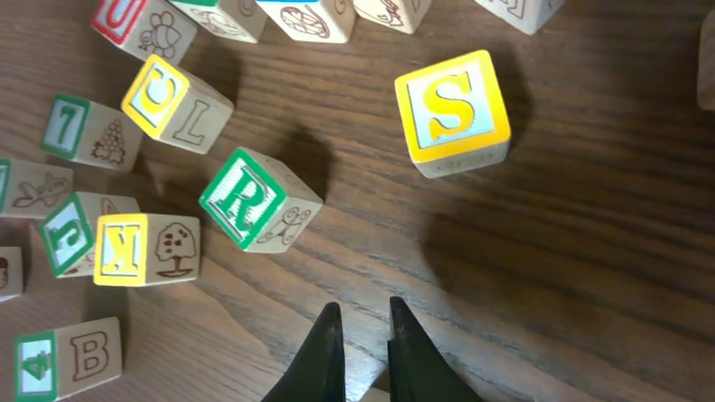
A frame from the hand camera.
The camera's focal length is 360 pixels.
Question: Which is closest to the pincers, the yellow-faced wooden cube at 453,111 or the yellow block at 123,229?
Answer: the yellow-faced wooden cube

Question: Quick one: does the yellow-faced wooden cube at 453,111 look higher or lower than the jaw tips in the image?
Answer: higher

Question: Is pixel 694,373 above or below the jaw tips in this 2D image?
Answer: below

